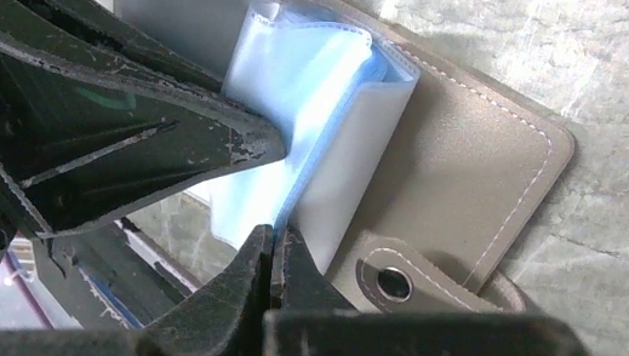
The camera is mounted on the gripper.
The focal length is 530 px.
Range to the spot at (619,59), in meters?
0.110m
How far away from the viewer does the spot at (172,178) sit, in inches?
6.5in
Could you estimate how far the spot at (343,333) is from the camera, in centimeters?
3.3cm
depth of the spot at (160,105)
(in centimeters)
15.2cm
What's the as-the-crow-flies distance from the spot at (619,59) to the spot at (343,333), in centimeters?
10.4cm
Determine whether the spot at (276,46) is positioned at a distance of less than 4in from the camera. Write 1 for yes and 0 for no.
0
